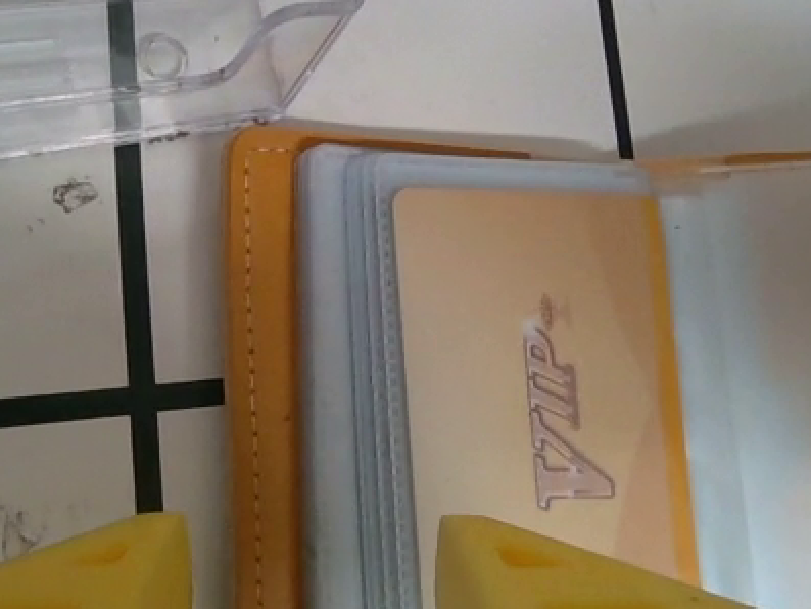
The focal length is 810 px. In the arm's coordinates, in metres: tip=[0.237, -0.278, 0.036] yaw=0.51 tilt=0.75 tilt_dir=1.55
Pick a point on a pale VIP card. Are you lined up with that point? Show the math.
Pale VIP card: at (552, 356)
Spot straight below the gripper: (241, 523)
Offset right in the picture ≈ 0.050 m
Offset up in the picture ≈ 0.025 m
Picture right, in the arm's axes = (cos(yaw), sin(yaw)) = (cos(0.51), sin(0.51)) = (0.873, 0.488)
Picture up, in the arm's axes = (-sin(yaw), cos(yaw)) = (-0.488, 0.873)
Move = offset right × picture right + offset up × picture up = 0.050 × (0.873, 0.488) + 0.025 × (-0.488, 0.873) = (0.031, 0.046) m
New position = tip + move = (0.237, -0.278) + (0.031, 0.046) = (0.268, -0.232) m
Length of the move = √(0.031² + 0.046²) = 0.055 m
Lined up (within 0.02 m)? 0.055 ≥ 0.02, so no
